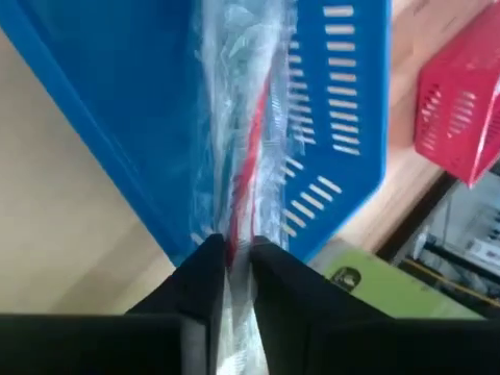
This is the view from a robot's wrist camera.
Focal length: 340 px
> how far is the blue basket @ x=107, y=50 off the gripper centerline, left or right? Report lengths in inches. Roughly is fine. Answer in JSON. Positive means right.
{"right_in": -2}
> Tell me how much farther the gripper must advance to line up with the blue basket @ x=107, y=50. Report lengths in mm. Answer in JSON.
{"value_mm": 35}
